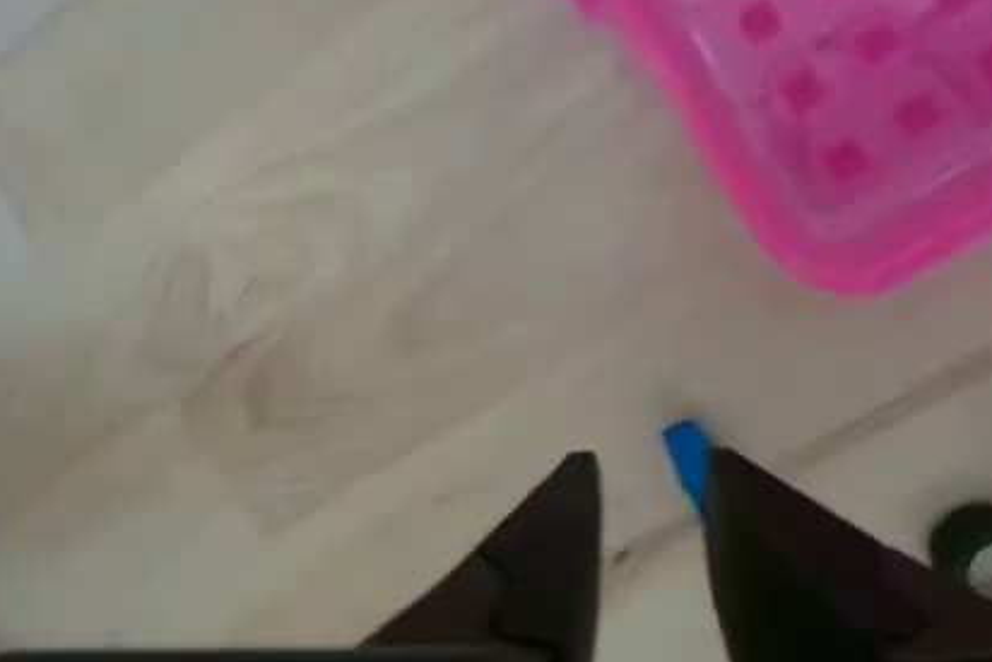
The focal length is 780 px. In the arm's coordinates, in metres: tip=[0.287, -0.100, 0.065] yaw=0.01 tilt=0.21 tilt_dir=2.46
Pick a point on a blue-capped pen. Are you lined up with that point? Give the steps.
Blue-capped pen: pixel (685, 468)
Going straight down, the gripper lands at: (671, 347)
Gap right in the image ~ 0.004 m
Gap up in the image ~ -0.029 m
Image right, in the arm's axes = (cos(yaw), sin(yaw)) = (cos(0.01), sin(0.01)) = (1.000, 0.010)
Image up, in the arm's axes = (-sin(yaw), cos(yaw)) = (-0.010, 1.000)
Move = gap right * image right + gap up * image up = 0.004 * (1.000, 0.010) + (-0.029) * (-0.010, 1.000) = (0.004, -0.029) m
New position = tip + move = (0.287, -0.100) + (0.004, -0.029) = (0.291, -0.129) m
Distance to move = sqrt(0.004**2 + (-0.029)**2) = 0.029 m
Lined up (within 0.02 m)? 0.029 >= 0.02, so no
